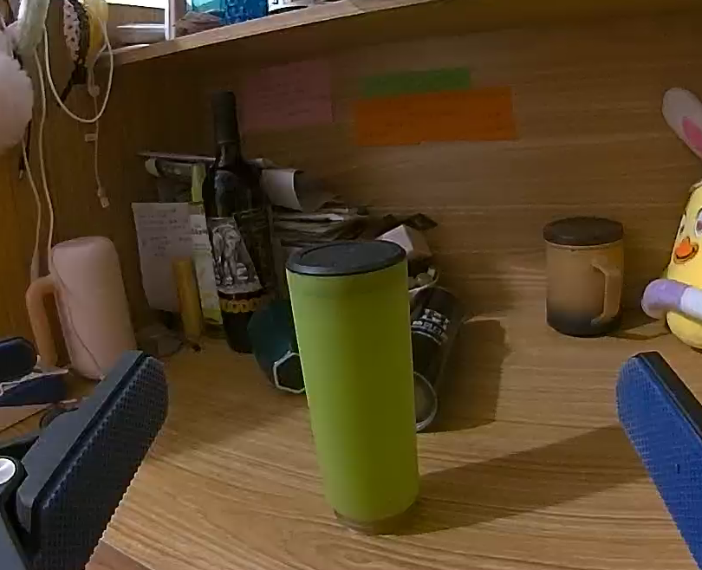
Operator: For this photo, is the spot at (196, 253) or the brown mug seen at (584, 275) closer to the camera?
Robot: brown mug seen at (584, 275)
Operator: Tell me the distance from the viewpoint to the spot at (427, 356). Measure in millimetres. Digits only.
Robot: 447
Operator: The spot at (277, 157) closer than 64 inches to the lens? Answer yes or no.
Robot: Yes.
